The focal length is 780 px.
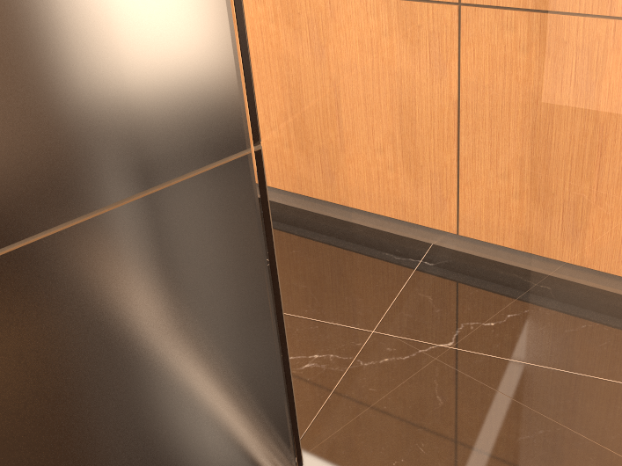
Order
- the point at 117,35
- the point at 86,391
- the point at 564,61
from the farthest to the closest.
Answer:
1. the point at 86,391
2. the point at 117,35
3. the point at 564,61

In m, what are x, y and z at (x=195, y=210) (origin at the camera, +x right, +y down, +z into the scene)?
(-0.22, -0.04, 1.50)

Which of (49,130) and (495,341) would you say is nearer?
(49,130)

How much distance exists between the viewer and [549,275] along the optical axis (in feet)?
4.08

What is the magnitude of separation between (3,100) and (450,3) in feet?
2.23

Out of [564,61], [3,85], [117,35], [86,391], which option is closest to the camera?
[564,61]

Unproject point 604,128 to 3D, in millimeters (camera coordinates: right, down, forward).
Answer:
(413, -147, 1081)

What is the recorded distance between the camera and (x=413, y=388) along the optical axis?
1.56 m

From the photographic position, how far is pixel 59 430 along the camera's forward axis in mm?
1447

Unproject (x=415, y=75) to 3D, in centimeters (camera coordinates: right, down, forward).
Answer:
(17, -25, 124)

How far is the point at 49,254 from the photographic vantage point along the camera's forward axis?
1.33 meters

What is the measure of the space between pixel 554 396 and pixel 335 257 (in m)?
0.49

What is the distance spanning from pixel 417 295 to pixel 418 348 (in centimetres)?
12

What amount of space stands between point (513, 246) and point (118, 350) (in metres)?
0.75

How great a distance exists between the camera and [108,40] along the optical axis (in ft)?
4.21

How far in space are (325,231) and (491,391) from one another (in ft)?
1.43

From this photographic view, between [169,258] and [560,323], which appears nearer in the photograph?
[560,323]

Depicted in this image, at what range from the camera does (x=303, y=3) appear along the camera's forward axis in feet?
4.30

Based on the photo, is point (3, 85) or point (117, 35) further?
point (117, 35)

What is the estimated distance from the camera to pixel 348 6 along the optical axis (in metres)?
1.26

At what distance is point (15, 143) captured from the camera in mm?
1232

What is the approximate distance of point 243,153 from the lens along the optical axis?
1.55 m

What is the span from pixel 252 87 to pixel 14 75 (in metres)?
0.43
